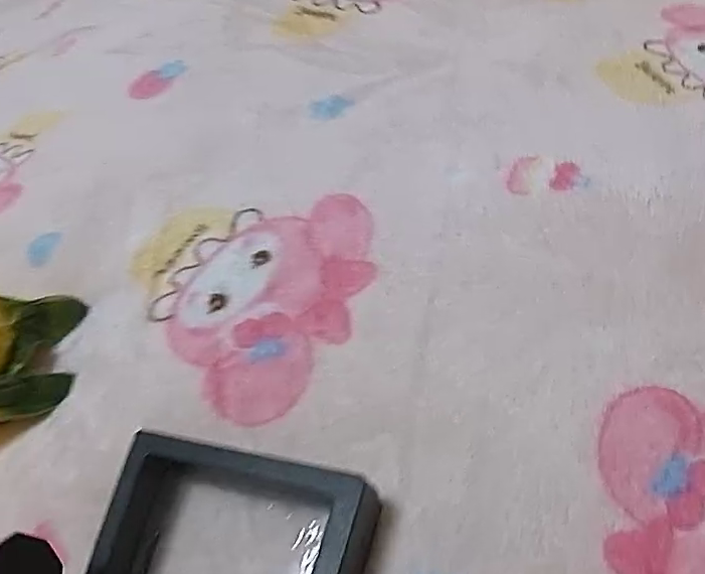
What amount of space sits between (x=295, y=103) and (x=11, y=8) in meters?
0.477

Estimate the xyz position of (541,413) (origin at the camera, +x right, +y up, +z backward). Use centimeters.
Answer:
(4.9, -3.1, -15.2)

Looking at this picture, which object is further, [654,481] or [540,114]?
[540,114]

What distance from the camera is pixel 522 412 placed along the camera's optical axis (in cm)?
15.3

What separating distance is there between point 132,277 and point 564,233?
0.504ft

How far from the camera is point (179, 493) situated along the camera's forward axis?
0.163m

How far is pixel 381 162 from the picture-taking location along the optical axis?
22.5cm

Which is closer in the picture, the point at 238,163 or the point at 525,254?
the point at 525,254

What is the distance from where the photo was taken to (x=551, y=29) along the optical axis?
25.5 cm

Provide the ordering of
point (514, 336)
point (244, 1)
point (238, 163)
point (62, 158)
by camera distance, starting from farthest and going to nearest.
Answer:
point (244, 1), point (62, 158), point (238, 163), point (514, 336)

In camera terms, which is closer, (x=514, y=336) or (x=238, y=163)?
(x=514, y=336)

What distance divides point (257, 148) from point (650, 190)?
0.151m

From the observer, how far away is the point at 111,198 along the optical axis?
0.262 metres

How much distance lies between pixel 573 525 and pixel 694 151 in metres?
0.137

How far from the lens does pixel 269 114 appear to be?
0.874ft

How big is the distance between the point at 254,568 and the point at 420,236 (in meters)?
0.112

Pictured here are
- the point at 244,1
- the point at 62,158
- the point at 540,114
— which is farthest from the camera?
the point at 244,1

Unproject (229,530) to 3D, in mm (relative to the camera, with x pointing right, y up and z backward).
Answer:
(-33, -64, -154)

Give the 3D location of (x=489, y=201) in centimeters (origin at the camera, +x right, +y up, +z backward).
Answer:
(4.4, 2.9, -19.8)

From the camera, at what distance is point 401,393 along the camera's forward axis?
0.166 metres

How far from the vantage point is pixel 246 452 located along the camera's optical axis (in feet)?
0.494

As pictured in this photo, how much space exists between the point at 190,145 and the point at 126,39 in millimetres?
156

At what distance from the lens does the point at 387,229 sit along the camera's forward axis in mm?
203
